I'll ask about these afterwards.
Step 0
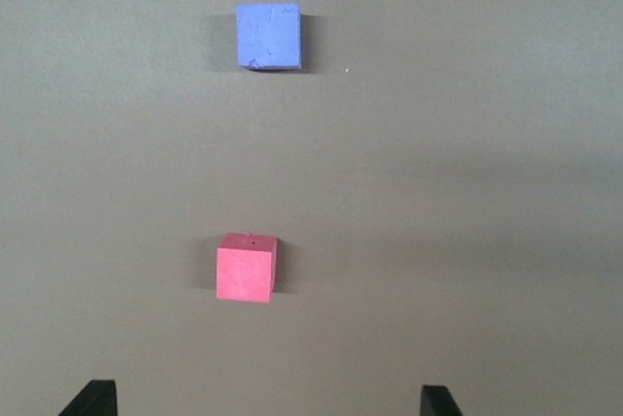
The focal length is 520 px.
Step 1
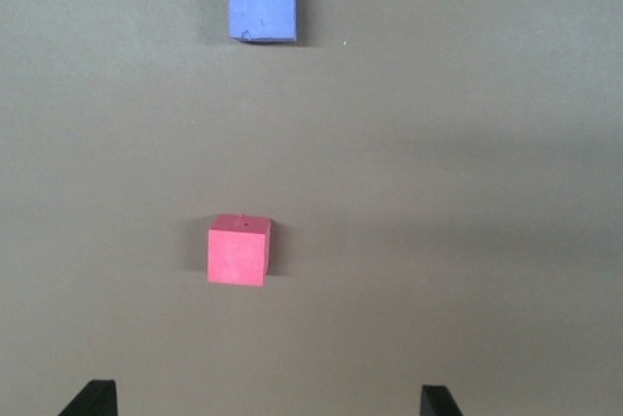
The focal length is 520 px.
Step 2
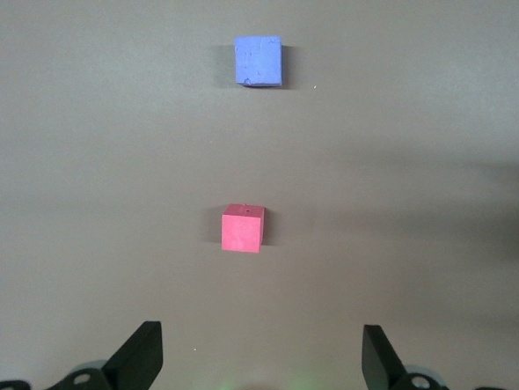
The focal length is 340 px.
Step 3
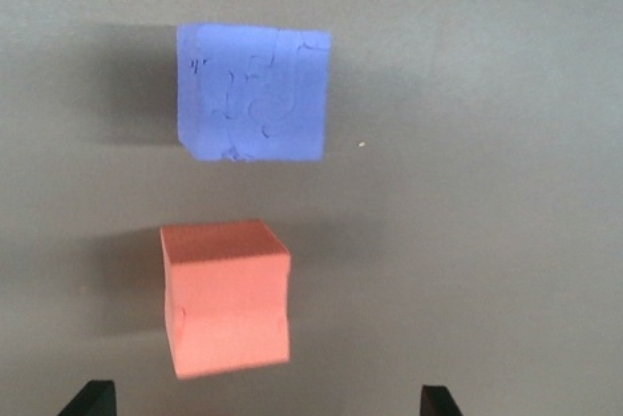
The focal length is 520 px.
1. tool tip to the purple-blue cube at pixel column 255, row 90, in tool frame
left 0.010 m / up 0.113 m / forward 0.075 m
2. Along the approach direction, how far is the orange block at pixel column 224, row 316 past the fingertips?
approx. 0.096 m
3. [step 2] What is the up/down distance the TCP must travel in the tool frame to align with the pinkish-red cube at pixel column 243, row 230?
up 0.007 m
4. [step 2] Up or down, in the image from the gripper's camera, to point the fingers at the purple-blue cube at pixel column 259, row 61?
up
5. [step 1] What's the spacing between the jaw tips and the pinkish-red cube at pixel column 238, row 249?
approx. 0.381 m
